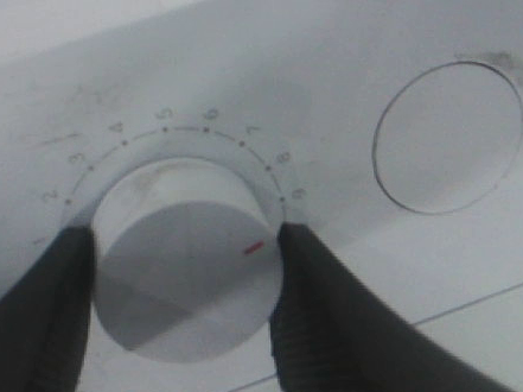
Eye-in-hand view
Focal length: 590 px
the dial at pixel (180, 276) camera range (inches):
4.1
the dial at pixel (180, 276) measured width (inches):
1.3
